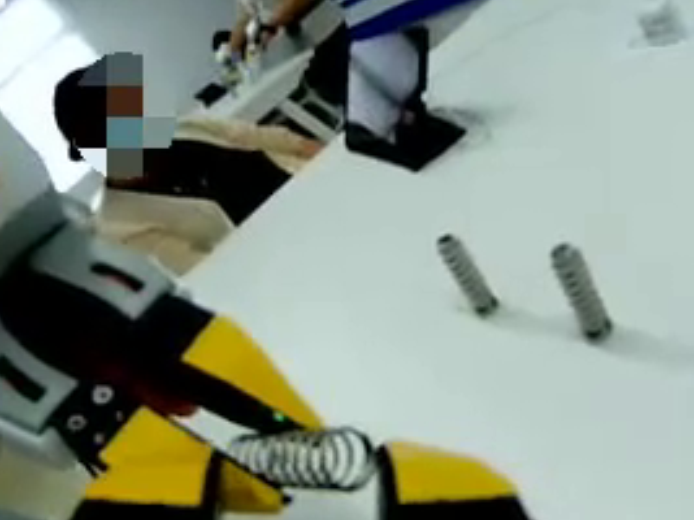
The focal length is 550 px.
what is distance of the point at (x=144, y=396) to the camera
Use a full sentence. The z-distance from the camera to the point at (x=144, y=396) is 18.1 centimeters.
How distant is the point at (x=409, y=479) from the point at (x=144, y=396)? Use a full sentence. distance from the point at (x=144, y=396) to the point at (x=409, y=479) is roughly 12.4 centimeters
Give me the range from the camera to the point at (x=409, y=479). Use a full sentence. From the lens, the point at (x=409, y=479) is about 8.8 centimeters away.
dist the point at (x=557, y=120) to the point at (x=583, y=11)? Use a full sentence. Between the point at (x=557, y=120) and the point at (x=583, y=11), the distance is 27.4 centimeters.
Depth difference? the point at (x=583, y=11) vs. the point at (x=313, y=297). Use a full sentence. The camera's distance to the point at (x=583, y=11) is greater than its distance to the point at (x=313, y=297) by 12.3 centimeters.
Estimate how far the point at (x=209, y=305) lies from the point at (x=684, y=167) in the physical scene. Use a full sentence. The direct distance between the point at (x=684, y=167) and the point at (x=209, y=305) works out to 50.4 centimeters.
